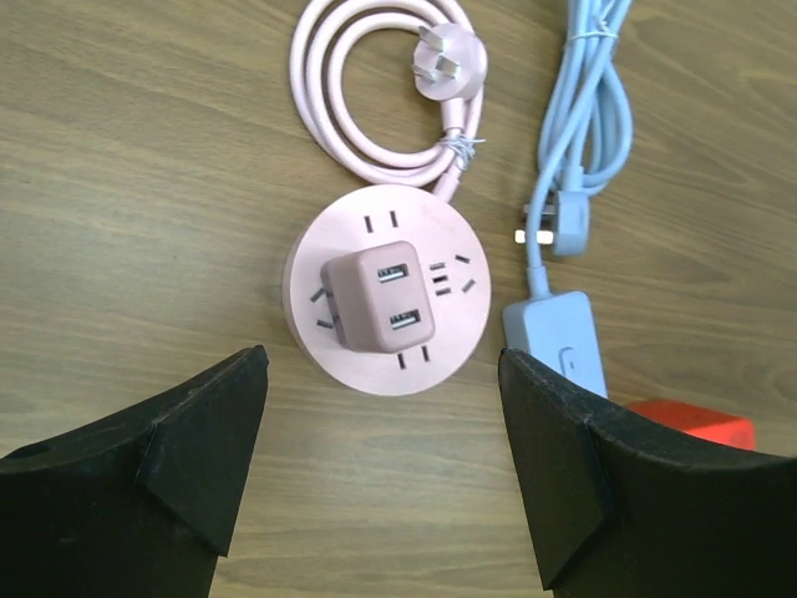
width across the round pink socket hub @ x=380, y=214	98 mm.
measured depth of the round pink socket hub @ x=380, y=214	227 mm.
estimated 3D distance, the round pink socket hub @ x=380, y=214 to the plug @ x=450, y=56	87 mm.
